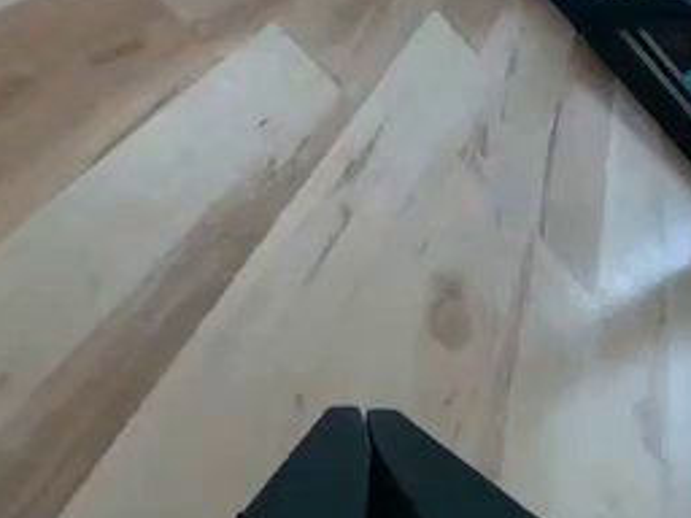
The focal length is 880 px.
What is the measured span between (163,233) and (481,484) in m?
0.145

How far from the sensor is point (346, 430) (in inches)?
3.86

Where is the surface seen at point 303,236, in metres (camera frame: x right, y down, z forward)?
(-0.013, -0.006, 0.254)

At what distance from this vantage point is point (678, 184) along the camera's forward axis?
1.944 feet

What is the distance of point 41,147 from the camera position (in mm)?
200

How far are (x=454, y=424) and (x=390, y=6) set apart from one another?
219 mm

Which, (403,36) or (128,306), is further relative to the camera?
(403,36)

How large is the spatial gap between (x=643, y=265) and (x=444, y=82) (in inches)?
5.76

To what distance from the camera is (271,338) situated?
220mm

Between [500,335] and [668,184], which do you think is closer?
[500,335]

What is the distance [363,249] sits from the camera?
0.896ft

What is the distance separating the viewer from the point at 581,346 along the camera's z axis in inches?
13.64

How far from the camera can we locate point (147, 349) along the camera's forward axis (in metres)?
0.189

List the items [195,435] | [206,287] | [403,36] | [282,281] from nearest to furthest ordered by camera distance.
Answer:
[195,435] → [206,287] → [282,281] → [403,36]

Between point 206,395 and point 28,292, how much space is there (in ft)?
0.148

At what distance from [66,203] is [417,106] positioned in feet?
0.643

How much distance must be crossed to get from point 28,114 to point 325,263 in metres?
0.093

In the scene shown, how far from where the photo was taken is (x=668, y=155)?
0.617 meters

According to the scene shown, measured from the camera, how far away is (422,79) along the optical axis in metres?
0.381

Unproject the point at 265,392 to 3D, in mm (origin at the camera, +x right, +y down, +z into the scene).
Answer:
(-19, 32, 208)

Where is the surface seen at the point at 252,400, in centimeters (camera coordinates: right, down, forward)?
(-2.2, 3.3, 20.3)

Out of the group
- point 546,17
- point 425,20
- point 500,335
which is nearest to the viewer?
point 500,335
